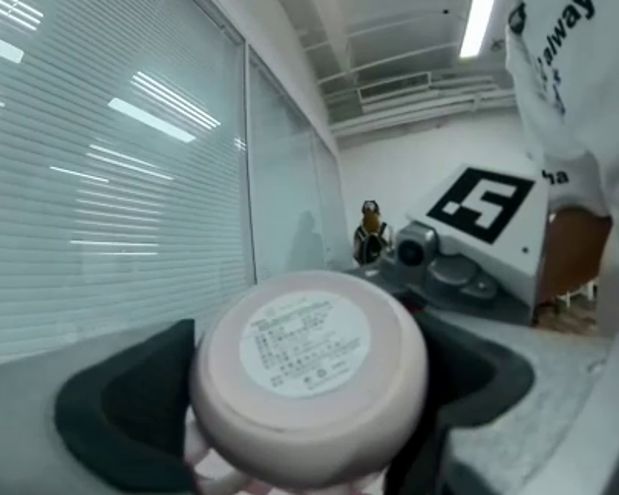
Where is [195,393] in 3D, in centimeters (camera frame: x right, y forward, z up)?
(-4.0, 7.4, -5.4)

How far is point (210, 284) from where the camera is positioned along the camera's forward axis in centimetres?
68.4

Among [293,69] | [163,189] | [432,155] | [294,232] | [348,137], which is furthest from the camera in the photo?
[348,137]

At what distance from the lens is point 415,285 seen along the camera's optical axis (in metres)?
0.138

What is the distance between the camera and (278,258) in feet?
3.625

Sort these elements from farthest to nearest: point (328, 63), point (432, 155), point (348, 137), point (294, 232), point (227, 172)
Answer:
point (348, 137) > point (432, 155) > point (328, 63) > point (294, 232) > point (227, 172)

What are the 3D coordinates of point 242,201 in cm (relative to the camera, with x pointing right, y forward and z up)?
(-26.3, 87.3, 17.8)

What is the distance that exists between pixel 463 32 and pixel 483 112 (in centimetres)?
167.8

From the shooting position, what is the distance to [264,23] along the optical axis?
1.110 metres

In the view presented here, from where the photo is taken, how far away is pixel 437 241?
0.420 ft

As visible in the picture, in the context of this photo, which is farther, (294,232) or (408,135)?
(408,135)

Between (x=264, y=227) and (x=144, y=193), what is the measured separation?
1.861 feet

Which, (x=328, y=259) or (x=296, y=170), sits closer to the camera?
(x=296, y=170)

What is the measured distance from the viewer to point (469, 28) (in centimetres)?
113.1

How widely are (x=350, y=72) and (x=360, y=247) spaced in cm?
193.6

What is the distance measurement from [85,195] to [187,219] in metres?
0.290

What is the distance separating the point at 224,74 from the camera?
77.5 centimetres

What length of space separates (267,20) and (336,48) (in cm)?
105.2

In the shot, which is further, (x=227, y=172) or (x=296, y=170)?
(x=296, y=170)

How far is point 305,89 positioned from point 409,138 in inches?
66.99

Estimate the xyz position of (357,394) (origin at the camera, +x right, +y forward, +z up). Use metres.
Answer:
(0.016, 0.073, -0.050)

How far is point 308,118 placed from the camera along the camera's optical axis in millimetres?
1846

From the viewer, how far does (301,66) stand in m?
1.813
